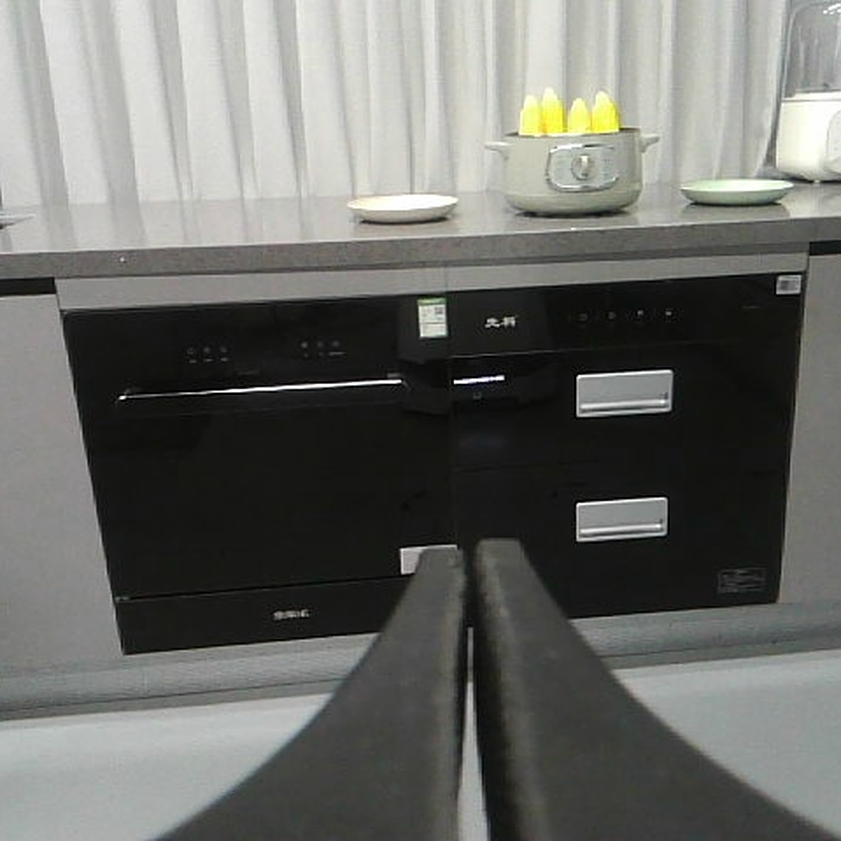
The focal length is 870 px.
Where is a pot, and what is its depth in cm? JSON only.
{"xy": [559, 174], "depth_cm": 143.5}
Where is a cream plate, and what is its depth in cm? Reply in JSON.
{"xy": [414, 205], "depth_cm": 158.8}
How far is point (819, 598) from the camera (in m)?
1.643
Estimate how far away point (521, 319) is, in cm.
140.9
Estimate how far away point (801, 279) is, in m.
1.429
